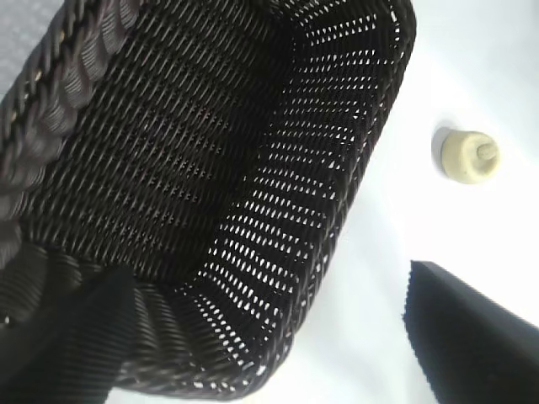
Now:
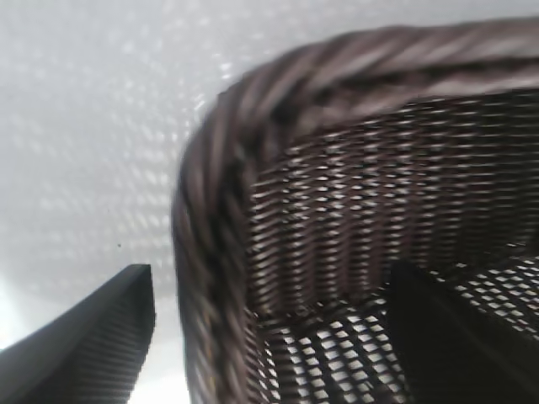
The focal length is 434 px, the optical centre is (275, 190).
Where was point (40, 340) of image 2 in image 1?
on the gripper
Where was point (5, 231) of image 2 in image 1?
out of view
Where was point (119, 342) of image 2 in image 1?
on the gripper
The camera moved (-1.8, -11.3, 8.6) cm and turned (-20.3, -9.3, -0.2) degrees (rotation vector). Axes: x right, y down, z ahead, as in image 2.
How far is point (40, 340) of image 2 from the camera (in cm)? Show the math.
Same point in image 1: it moves with the camera, so can't triangulate
Estimated depth ≈ 7.9 cm
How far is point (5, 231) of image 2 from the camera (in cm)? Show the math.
Same point in image 1: out of view, so can't triangulate
Estimated depth ≈ 18.2 cm
